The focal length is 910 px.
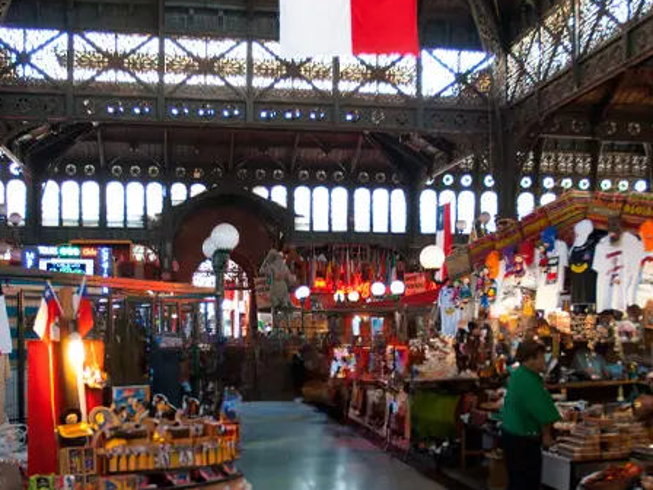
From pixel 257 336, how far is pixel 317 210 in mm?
3587

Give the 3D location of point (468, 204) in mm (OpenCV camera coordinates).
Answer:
(3753, -1028, 24033)

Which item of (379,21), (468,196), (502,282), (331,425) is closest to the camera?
(379,21)

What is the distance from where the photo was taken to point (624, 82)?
16.7m

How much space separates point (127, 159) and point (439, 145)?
763cm

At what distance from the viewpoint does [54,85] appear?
16246mm

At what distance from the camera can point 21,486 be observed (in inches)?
247

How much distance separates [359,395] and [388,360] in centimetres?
88

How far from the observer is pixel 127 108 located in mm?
16553

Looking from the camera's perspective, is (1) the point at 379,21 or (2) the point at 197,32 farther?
(2) the point at 197,32

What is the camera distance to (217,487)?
6.03m

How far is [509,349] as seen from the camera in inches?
421

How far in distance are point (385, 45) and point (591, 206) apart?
9.95 ft

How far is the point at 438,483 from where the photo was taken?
1000 cm

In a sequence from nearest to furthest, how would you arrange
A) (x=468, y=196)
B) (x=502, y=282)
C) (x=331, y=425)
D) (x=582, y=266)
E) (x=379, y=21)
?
(x=379, y=21) → (x=582, y=266) → (x=502, y=282) → (x=331, y=425) → (x=468, y=196)

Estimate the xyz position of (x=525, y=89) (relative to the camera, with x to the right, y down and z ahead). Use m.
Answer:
(3.45, -2.66, 15.92)

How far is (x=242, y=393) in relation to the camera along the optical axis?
71.6 feet

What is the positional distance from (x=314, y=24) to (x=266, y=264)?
1521 cm

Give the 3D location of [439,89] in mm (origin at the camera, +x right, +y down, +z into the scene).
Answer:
(2149, -2921, 17474)

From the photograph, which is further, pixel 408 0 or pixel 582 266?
pixel 582 266

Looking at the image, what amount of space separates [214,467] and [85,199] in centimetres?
1725

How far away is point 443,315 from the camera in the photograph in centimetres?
1247

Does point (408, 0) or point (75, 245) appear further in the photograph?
point (75, 245)
